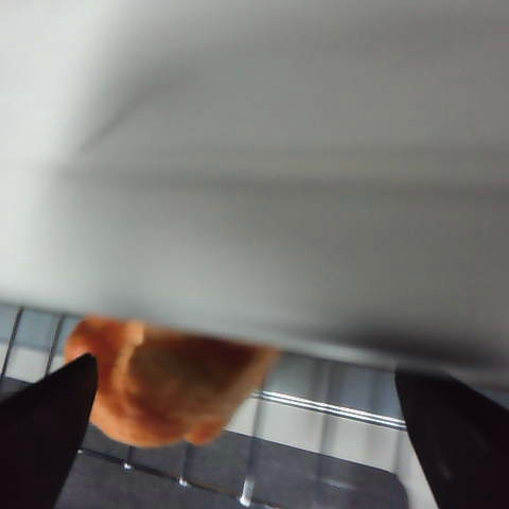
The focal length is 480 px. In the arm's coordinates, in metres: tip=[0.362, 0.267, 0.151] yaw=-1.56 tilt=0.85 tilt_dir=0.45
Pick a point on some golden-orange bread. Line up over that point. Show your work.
Golden-orange bread: at (172, 386)
Where the gripper would land: (350, 400)
Error right in the picture ≈ -0.028 m
Error up in the picture ≈ -0.003 m
Picture right, in the arm's axes = (cos(yaw), sin(yaw)) = (cos(-1.56), sin(-1.56)) = (0.011, -1.000)
Picture up, in the arm's axes = (-sin(yaw), cos(yaw)) = (1.000, 0.011)
Move = error right · picture right + error up · picture up = -0.028 · (0.011, -1.000) + (-0.003) · (1.000, 0.011) = (-0.003, 0.028) m
Target = tip + move = (0.362, 0.267) + (-0.003, 0.028) = (0.359, 0.295) m
Length of the move = √((-0.003)² + 0.028²) = 0.028 m
Lined up before the move (within 0.02 m)? 0.028 ≥ 0.02, so no
